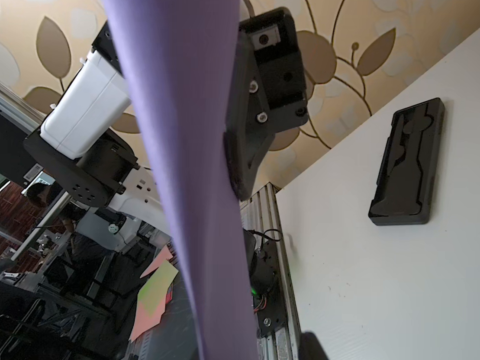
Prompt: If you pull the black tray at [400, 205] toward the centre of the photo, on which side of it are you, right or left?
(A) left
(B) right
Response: A

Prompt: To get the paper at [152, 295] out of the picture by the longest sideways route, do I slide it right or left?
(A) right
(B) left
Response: A

